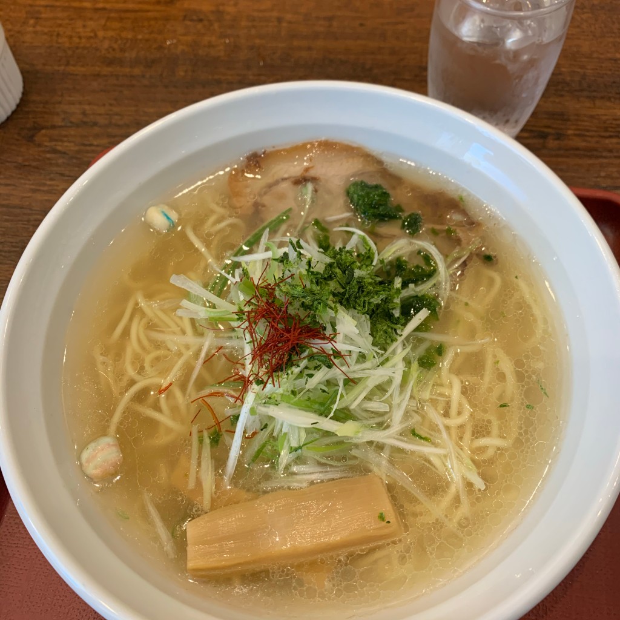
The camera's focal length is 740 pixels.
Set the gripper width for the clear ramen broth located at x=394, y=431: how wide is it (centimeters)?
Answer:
~15.7 centimeters
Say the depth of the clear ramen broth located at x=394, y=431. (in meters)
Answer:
~0.225 meters
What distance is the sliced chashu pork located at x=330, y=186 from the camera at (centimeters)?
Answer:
~27.1 centimeters
